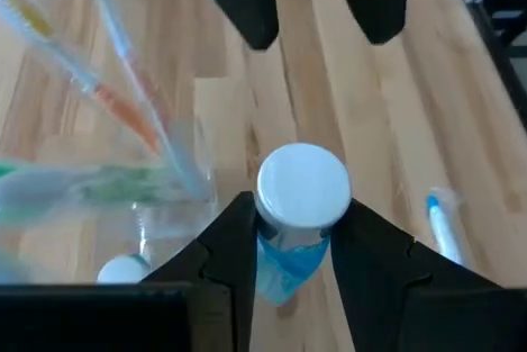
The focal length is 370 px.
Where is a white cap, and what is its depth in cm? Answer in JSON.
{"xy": [305, 182], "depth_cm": 8.9}
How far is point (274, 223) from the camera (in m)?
0.087
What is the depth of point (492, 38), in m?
0.403
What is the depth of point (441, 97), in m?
0.362
